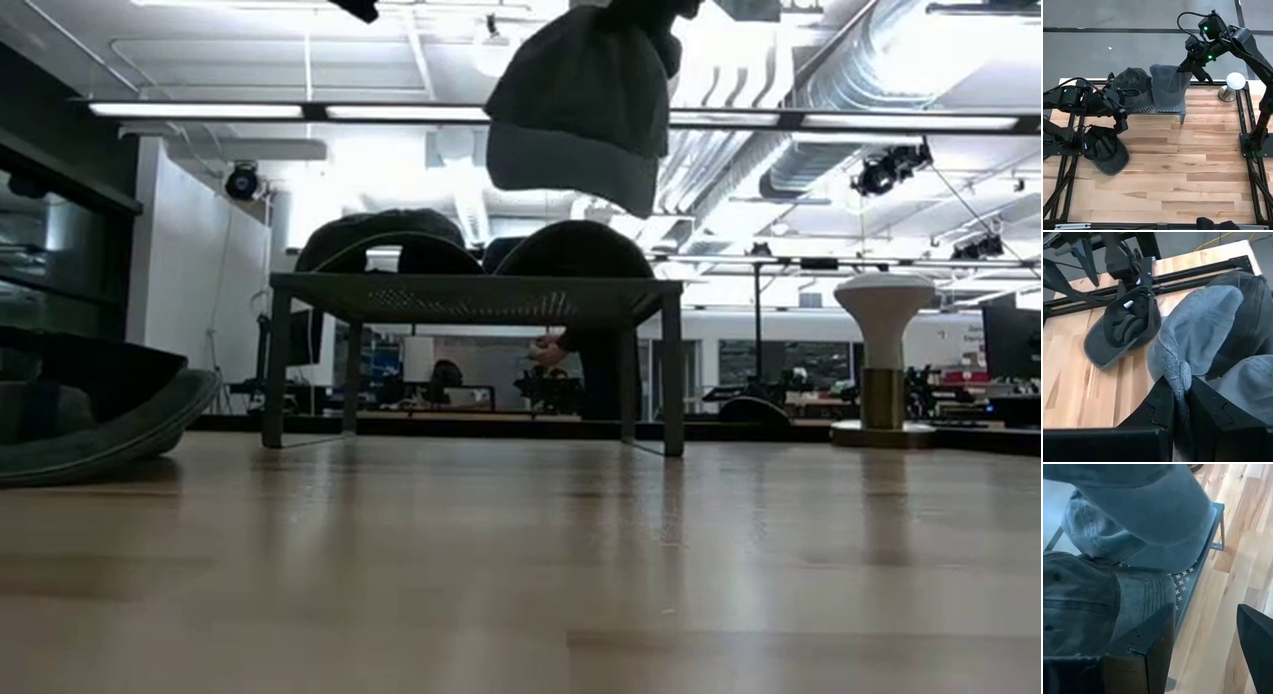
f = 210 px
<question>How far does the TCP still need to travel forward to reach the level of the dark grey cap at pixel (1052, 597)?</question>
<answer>12.9 centimetres</answer>
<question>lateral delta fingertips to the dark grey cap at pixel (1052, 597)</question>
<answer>Left by 17.5 centimetres</answer>
